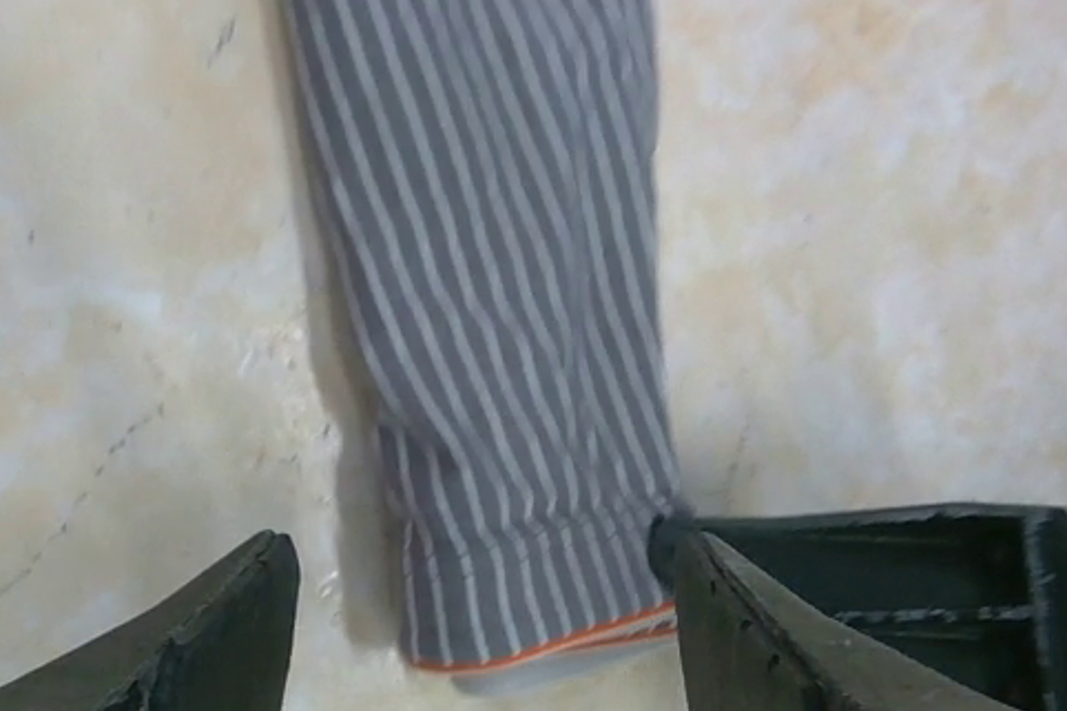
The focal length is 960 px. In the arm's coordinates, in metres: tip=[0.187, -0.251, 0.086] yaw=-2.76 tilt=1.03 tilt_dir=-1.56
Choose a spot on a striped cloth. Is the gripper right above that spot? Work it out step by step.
Striped cloth: pixel (470, 3)
Where the gripper would land: (319, 537)
Error right in the image ≈ 0.030 m
Error up in the image ≈ 0.121 m
Image right, in the arm's axes = (cos(yaw), sin(yaw)) = (cos(-2.76), sin(-2.76)) = (-0.928, -0.372)
Image up, in the arm's axes = (-sin(yaw), cos(yaw)) = (0.372, -0.928)
Move = error right × image right + error up × image up = 0.030 × (-0.928, -0.372) + 0.121 × (0.372, -0.928) = (0.017, -0.123) m
Goal = tip + move = (0.187, -0.251) + (0.017, -0.123) = (0.204, -0.374) m
Distance to move = √(0.017² + (-0.123)²) = 0.124 m
Lined up (within 0.02 m)? 0.124 ≥ 0.02, so no
